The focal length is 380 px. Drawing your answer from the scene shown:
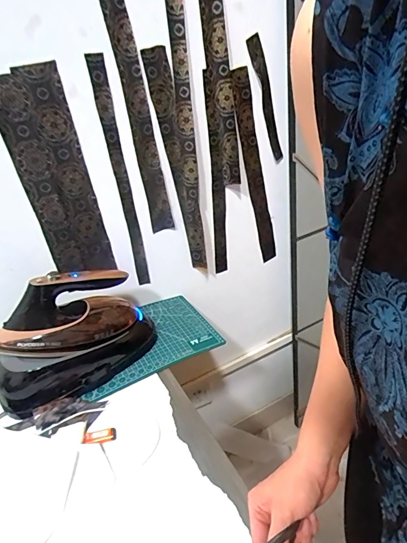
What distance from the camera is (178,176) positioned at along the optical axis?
0.823 meters

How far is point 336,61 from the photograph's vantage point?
0.215 m

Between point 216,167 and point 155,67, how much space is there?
8.85 inches

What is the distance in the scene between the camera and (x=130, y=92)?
0.722 metres

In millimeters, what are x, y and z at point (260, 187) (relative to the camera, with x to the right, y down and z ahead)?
(140, -204, 947)

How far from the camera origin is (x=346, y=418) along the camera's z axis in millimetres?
390

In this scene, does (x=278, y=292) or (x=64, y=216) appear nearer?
(x=64, y=216)

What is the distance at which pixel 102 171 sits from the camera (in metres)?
0.757

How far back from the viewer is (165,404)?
0.655 meters

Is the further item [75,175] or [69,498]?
[75,175]

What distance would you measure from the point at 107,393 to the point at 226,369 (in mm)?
526

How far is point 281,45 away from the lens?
825mm

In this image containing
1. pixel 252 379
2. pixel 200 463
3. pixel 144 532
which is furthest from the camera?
pixel 252 379

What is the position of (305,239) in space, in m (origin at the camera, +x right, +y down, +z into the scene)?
(0.270, -0.083, 1.014)

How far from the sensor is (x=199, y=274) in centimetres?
96.0

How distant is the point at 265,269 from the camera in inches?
42.12

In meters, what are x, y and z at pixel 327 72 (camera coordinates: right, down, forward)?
(0.070, -0.111, 0.221)

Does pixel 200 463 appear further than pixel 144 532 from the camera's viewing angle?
Yes

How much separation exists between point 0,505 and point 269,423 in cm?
104.6

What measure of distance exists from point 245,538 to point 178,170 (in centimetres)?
66.2

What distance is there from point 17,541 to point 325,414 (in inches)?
17.03

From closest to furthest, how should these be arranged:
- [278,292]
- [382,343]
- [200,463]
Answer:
[382,343], [200,463], [278,292]

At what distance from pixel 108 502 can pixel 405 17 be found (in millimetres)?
597
